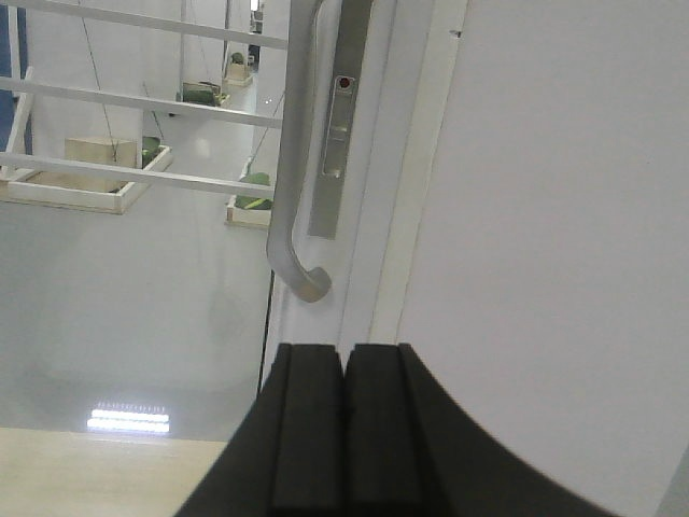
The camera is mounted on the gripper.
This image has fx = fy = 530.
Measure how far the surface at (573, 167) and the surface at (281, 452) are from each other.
Approximately 49cm.
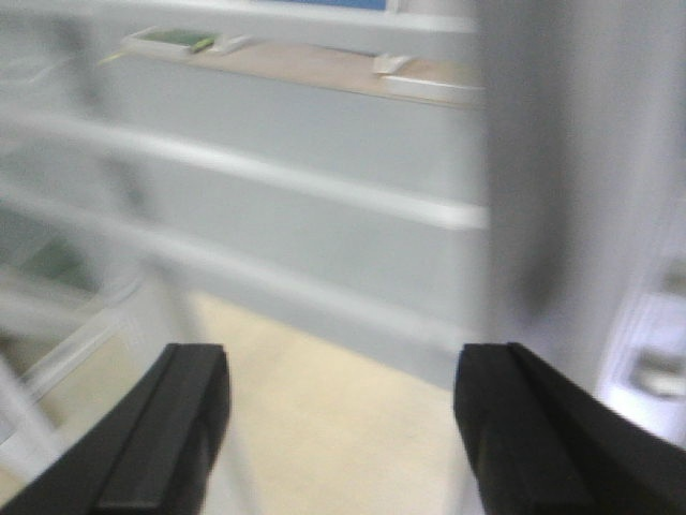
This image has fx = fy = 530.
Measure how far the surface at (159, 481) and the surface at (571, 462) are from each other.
Approximately 6cm.
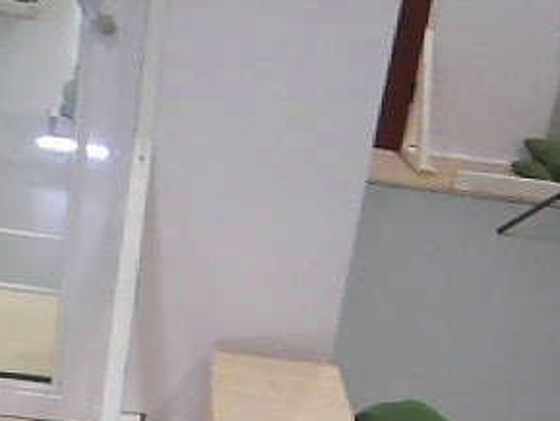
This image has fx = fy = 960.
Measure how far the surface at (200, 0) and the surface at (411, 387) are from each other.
Approximately 104cm.
